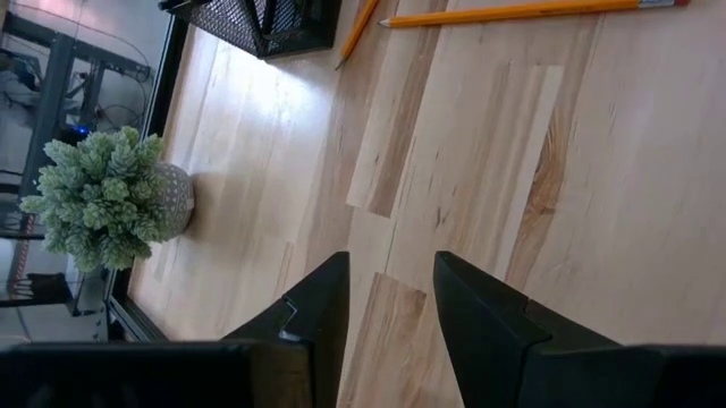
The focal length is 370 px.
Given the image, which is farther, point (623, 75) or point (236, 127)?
point (236, 127)

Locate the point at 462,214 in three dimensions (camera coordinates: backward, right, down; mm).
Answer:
(-227, 60, 5)

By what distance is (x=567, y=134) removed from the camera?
19.6cm

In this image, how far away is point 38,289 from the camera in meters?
2.88

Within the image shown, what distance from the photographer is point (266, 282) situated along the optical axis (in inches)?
13.12

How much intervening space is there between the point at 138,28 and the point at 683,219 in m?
3.82

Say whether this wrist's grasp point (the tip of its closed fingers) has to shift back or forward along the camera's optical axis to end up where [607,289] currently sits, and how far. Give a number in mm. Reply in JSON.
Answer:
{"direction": "forward", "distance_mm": 67}

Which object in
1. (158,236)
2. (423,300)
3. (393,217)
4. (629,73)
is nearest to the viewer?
(629,73)

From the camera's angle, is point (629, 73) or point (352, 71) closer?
point (629, 73)

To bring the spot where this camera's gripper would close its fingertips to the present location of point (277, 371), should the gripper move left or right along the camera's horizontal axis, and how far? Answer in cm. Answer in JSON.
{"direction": "left", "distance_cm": 2.0}

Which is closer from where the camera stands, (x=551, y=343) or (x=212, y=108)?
(x=551, y=343)

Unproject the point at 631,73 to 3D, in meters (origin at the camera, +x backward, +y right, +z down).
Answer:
(-0.181, 0.133, -0.067)

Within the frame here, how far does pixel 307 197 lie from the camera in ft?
1.03

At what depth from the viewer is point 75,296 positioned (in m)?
2.88

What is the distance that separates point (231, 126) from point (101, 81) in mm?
3175

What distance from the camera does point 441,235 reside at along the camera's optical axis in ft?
0.77

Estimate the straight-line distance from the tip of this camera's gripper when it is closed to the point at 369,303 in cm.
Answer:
16.0

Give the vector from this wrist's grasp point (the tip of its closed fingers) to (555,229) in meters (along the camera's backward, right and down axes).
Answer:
(-0.085, 0.091, -0.007)

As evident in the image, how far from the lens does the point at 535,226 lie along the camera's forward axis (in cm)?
20.0

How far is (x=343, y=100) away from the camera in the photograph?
0.30m

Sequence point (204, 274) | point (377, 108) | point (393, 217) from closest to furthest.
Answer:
1. point (393, 217)
2. point (377, 108)
3. point (204, 274)

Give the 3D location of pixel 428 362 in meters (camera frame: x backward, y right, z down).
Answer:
(-0.228, 0.039, 0.097)

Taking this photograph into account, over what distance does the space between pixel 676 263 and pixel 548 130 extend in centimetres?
8.7

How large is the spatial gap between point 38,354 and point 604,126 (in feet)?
0.73

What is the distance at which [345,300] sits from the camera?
8.9 centimetres

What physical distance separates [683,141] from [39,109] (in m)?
3.44

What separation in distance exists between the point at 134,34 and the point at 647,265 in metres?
3.88
